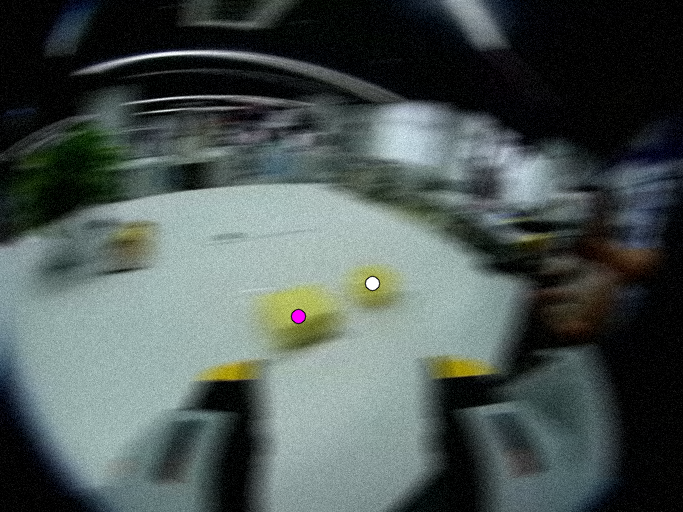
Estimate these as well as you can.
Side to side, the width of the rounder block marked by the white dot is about 7.9 centimetres.
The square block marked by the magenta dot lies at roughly 27.4 centimetres from the camera.
